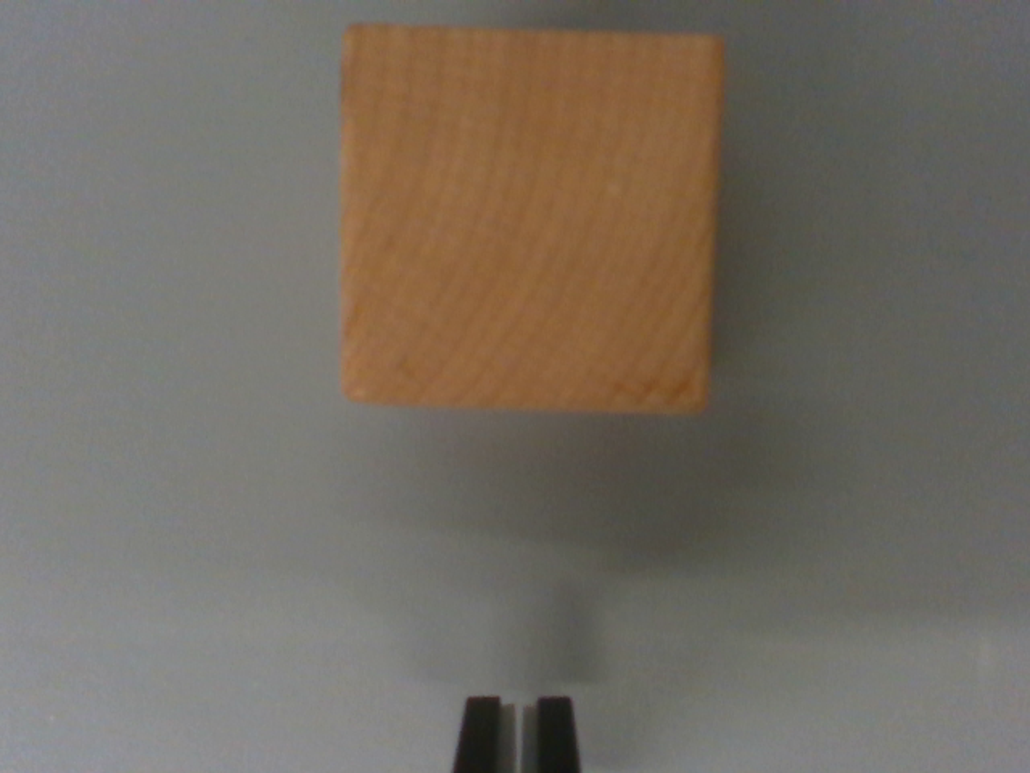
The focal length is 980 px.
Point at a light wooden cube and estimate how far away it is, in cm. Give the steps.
Pixel: (531, 173)
Endpoints: (343, 214), (715, 225)
Span in pixels = sqrt((715 - 343)^2 + (225 - 214)^2) = 372 px
Real span ≈ 4.3 cm
Distance = focal length * real span / span in pixels = 980 * 4.3 / 372 = 11.3 cm
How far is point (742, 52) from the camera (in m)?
0.157
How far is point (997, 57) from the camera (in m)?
0.157
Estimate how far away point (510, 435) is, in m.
0.161
